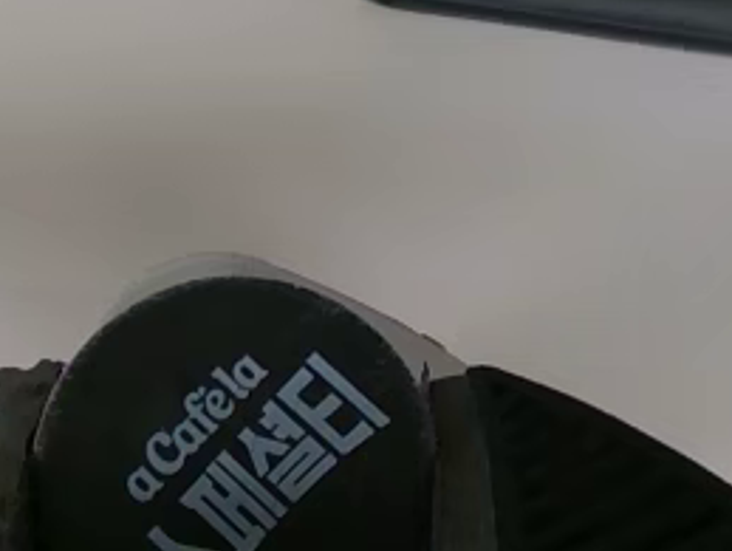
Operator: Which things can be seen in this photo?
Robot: Dark round-topped item with lettering, black gripper fingers, pale surface, dark object's edge at top right
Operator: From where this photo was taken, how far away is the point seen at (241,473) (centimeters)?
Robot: roughly 10.0 centimeters
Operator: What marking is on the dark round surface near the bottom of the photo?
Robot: Pale Korean and Latin lettering
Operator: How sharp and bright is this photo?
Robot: It is dim and somewhat blurry, with soft, muted lighting.
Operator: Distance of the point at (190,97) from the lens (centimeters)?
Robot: roughly 39.0 centimeters
